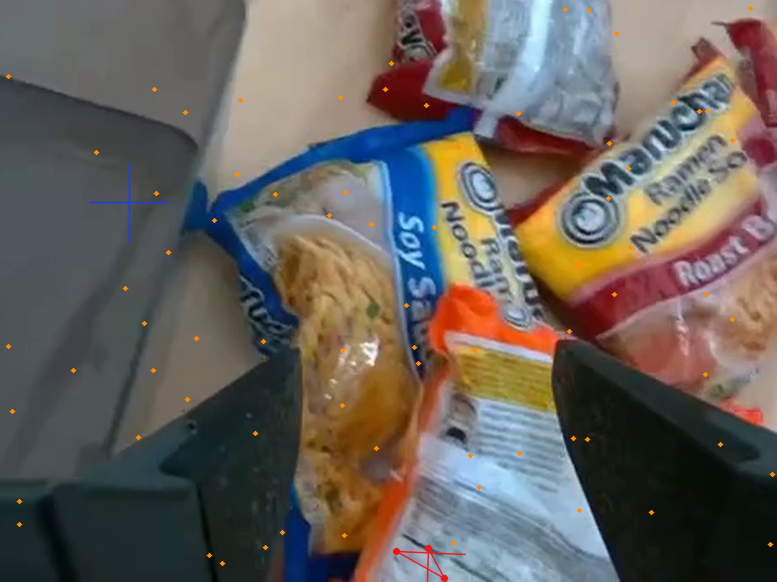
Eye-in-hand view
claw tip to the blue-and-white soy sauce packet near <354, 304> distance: 5.1 cm
